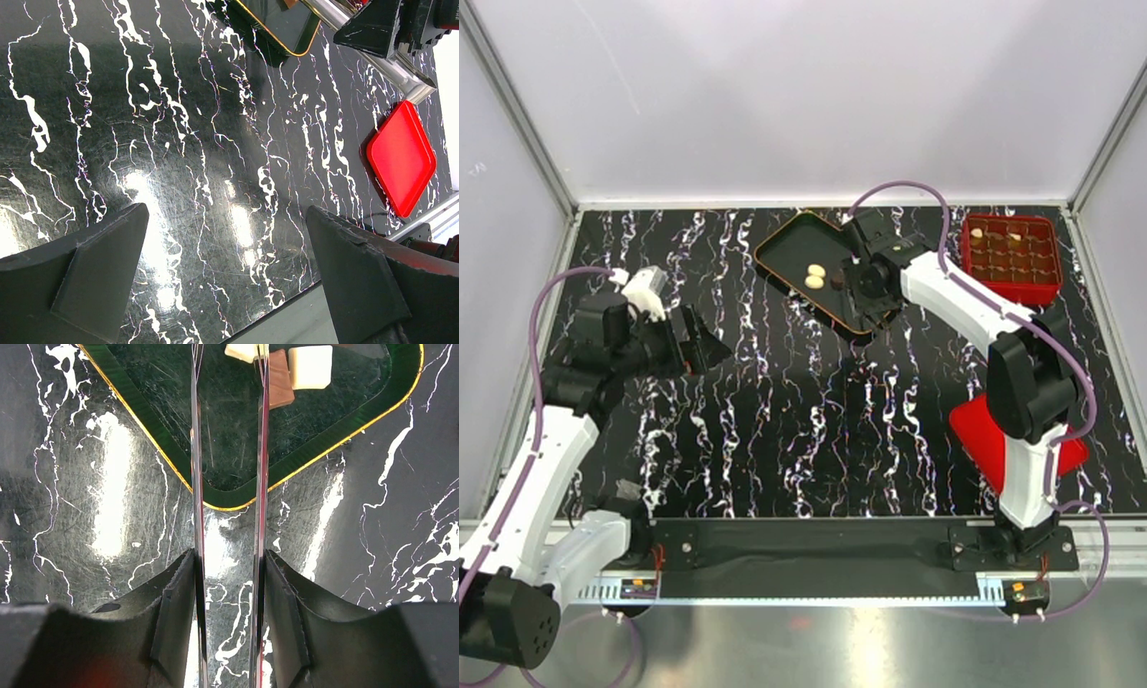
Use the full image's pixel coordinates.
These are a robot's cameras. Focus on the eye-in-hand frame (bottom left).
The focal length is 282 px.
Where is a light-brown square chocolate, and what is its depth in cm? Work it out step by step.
Location: (280, 384)
Opposite edges: (269, 379), (289, 378)
Span in pixels = √((289 - 269)² + (379 - 378)²) = 20 px
Physical span ≈ 1.4 cm
Distance = focal length · physical span / span in pixels = 282 · 1.4 / 20 = 19.7 cm
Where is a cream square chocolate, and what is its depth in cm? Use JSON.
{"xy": [312, 365], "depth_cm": 18.6}
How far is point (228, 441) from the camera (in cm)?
21.5
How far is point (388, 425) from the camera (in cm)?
21.8
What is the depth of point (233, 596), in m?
0.269
